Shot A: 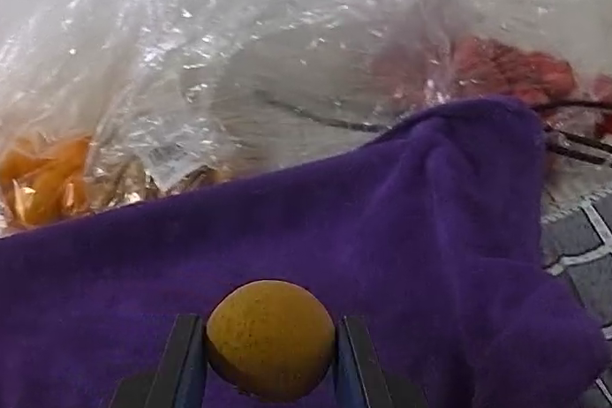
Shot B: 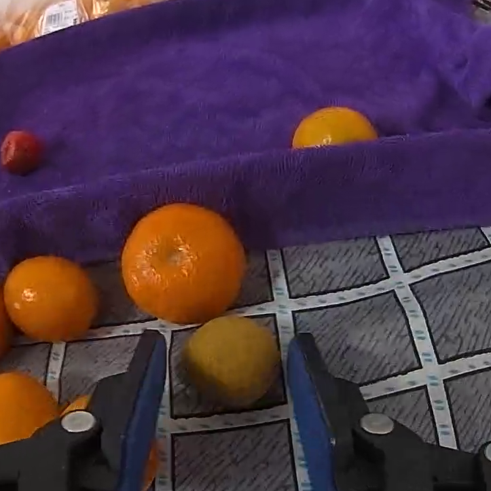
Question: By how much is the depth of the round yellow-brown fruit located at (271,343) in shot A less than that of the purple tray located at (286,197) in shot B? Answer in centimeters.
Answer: 3.4 cm

